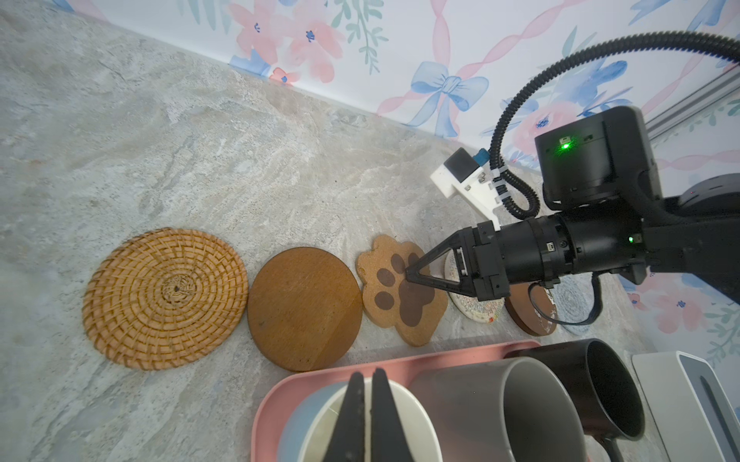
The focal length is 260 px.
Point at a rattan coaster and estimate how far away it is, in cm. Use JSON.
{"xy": [165, 297], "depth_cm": 20.5}
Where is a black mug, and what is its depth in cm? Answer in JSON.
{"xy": [607, 377], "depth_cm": 28.0}
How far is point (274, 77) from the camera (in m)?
0.390
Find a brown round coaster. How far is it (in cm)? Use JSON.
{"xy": [304, 308], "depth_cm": 24.3}
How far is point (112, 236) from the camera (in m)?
0.211
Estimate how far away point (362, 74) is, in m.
0.409
